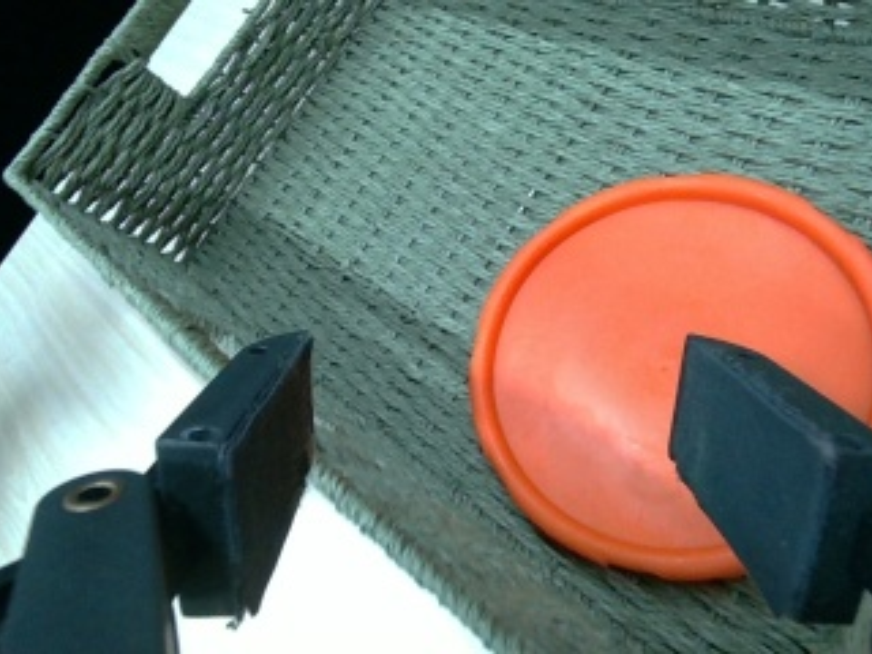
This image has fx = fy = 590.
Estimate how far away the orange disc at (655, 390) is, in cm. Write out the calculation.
Real span ≈ 14.8 cm
Opposite edges: (519, 506), (844, 232)
Span in the image = √((844 - 519)² + (506 - 232)²) = 425 px
Depth = focal length · real span / span in the image = 590 · 14.8 / 425 = 20.5 cm
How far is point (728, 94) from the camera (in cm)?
26.1
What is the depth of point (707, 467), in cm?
9.3
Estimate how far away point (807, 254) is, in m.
0.21
